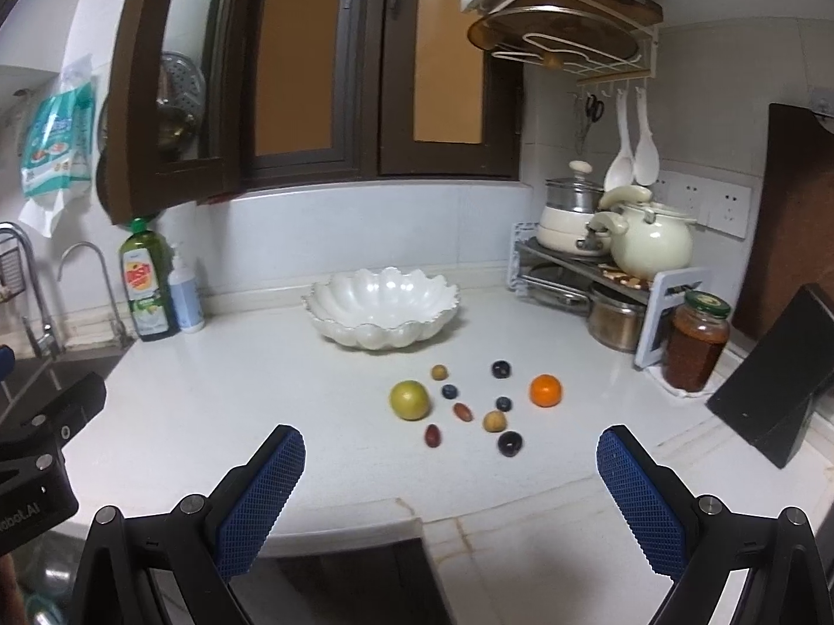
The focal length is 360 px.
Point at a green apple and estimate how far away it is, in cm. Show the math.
Location: (409, 399)
Edges: (402, 381), (418, 421)
Apparent size = sqrt((418 - 402)**2 + (421 - 381)**2) = 43 px
Physical size ~ 5.3 cm
Distance = focal length * physical size / apparent size = 360 * 5.3 / 43 = 44.4 cm
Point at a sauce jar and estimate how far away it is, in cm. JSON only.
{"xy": [699, 341], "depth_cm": 44.1}
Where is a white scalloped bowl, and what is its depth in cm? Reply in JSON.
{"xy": [383, 308], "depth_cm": 72.3}
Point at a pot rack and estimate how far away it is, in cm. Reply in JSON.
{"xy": [598, 269], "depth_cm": 62.1}
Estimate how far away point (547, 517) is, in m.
0.303
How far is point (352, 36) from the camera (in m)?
0.650
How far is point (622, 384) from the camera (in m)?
0.509
